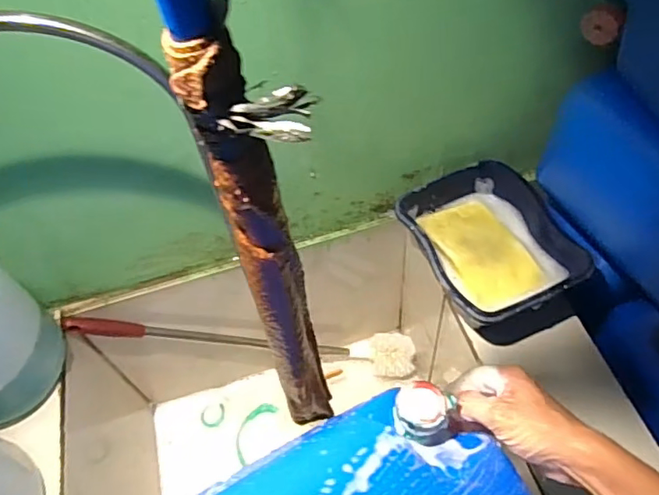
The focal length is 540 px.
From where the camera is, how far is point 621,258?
0.583m

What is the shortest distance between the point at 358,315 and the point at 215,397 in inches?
12.14

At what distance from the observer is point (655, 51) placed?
17.90 inches

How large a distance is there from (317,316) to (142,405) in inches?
13.87

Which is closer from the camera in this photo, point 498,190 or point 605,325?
point 605,325

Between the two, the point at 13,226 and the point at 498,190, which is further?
the point at 498,190

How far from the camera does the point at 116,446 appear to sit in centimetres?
95.2

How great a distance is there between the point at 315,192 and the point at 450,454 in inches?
15.13

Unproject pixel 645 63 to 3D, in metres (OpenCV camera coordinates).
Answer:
(0.273, -0.159, 0.469)

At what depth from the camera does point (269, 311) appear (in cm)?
40.8

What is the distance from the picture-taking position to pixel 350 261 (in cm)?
112.5

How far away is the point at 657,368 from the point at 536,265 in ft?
0.548

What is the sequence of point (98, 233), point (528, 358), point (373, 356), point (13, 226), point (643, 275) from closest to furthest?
point (643, 275)
point (13, 226)
point (98, 233)
point (528, 358)
point (373, 356)

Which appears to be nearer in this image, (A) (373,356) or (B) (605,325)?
(B) (605,325)

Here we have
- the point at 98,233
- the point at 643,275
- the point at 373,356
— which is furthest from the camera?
the point at 373,356

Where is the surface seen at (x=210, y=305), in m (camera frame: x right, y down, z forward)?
(-0.172, 0.084, 0.785)

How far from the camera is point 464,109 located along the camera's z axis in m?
0.692

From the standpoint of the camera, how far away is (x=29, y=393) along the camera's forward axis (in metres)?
0.627

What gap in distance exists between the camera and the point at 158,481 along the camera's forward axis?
95.2cm

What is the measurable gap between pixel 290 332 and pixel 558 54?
0.469 metres

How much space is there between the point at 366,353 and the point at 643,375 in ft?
1.585

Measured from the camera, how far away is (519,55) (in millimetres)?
651

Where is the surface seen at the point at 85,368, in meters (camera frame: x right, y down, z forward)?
(-0.356, 0.175, 0.791)
